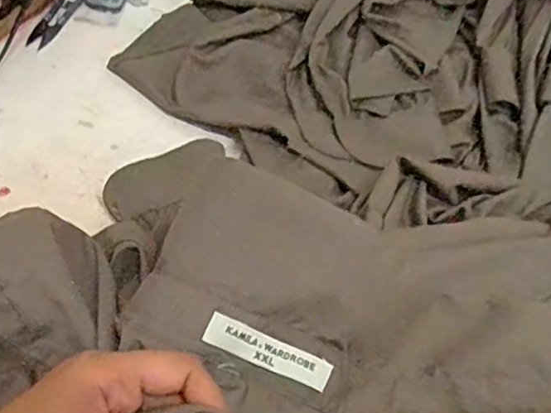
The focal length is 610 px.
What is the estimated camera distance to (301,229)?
29.4 cm

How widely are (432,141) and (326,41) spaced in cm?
12.4

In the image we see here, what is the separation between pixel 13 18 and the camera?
23.16 inches

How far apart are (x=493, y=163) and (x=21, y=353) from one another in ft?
1.345

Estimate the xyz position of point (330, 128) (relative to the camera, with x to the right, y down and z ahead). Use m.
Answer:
(0.043, -0.062, 0.526)

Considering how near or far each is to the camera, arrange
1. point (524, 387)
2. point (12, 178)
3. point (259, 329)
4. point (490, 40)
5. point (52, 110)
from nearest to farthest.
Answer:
point (259, 329) < point (524, 387) < point (12, 178) < point (52, 110) < point (490, 40)

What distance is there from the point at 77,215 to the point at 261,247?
0.238 m

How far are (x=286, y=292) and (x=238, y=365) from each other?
0.040 meters

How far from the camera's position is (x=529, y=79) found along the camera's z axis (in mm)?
582

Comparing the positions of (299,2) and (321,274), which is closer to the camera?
(321,274)

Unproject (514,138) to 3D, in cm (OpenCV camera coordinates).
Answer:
(19.7, -5.4, 56.0)

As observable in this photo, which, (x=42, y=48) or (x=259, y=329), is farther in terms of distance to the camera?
(x=42, y=48)

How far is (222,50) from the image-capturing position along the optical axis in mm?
585

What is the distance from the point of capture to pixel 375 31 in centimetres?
56.6

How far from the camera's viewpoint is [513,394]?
1.051ft

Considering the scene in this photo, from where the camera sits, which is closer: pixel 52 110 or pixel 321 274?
pixel 321 274

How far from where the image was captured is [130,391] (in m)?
0.242

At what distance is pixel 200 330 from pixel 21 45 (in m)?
0.422

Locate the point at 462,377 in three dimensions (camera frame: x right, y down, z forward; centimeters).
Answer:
(9.6, 9.0, 32.7)

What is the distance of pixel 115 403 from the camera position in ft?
0.780

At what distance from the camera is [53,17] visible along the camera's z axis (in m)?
0.607

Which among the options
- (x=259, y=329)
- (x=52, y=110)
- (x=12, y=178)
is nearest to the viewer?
(x=259, y=329)

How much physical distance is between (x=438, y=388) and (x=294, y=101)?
0.956 feet
